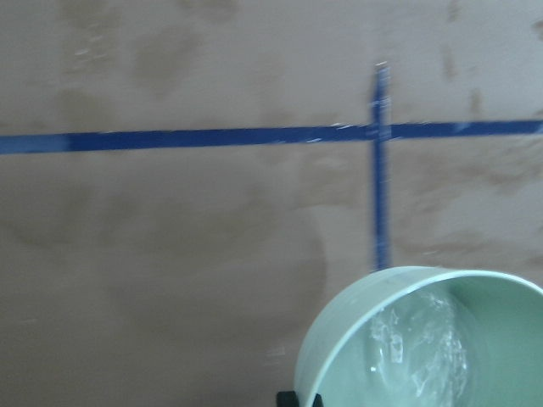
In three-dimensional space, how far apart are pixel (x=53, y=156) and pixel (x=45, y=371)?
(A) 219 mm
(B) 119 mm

B

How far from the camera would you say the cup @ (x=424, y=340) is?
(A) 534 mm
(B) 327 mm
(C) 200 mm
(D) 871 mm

C

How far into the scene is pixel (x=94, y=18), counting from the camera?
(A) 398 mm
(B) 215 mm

B

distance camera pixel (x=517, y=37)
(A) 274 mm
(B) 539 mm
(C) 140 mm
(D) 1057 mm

A

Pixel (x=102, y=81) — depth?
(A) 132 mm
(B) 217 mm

B

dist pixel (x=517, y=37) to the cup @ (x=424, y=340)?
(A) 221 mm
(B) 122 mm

A

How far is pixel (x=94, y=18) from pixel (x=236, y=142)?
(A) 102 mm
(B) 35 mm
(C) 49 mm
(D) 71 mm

A

